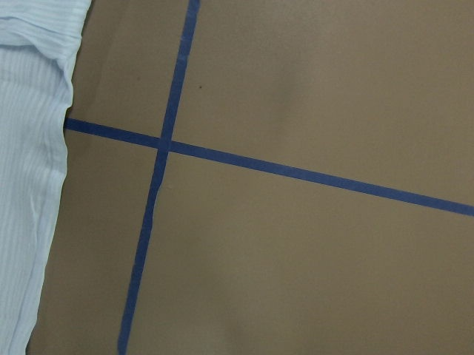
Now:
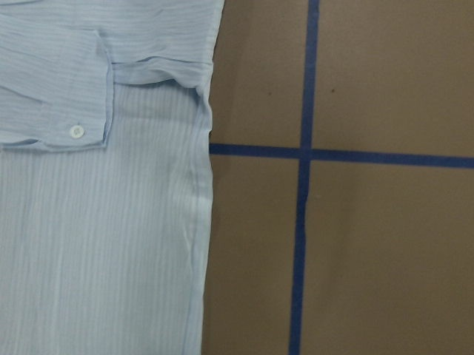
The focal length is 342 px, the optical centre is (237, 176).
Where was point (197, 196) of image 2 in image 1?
[50, 169]
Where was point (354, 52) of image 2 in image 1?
[227, 53]
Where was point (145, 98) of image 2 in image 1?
[4, 60]
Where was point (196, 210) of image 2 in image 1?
[47, 183]
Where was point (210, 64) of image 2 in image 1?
[77, 38]
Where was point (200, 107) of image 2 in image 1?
[62, 80]
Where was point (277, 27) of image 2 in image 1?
[155, 11]
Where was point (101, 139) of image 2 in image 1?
out of view
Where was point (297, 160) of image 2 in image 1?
[155, 150]
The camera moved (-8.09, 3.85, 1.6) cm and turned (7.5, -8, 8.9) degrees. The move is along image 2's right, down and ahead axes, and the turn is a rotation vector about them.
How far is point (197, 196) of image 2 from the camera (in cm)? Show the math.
In image 1: (50, 169)
Lens distortion: small
Without the rotation = (50, 169) rotated by (-7.5, 8, -8.9) degrees = (111, 237)
Parallax in x = 111 − 197 = -86 px
Pixels from centre = 111 − 237 = -126 px
Depth = (focal length × move right − pixels from centre × move ahead) ÷ parallax = (342 × (-8.09) − (-126) × 1.6) ÷ (-86) = (-2766.78 − (-201.6)) ÷ (-86) = -2565.18 ÷ (-86) = 29.8 cm
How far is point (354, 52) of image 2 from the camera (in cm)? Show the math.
In image 1: (227, 53)
Lens distortion: small
Without the rotation = (227, 53) rotated by (-7.5, 8, -8.9) degrees = (259, 100)
Parallax in x = 259 − 354 = -95 px
Pixels from centre = 259 − 237 = 22 px
Depth = (focal length × move right − pixels from centre × move ahead) ÷ parallax = (342 × (-8.09) − 22 × 1.6) ÷ (-95) = (-2766.78 − 35.2) ÷ (-95) = -2801.98 ÷ (-95) = 29.5 cm
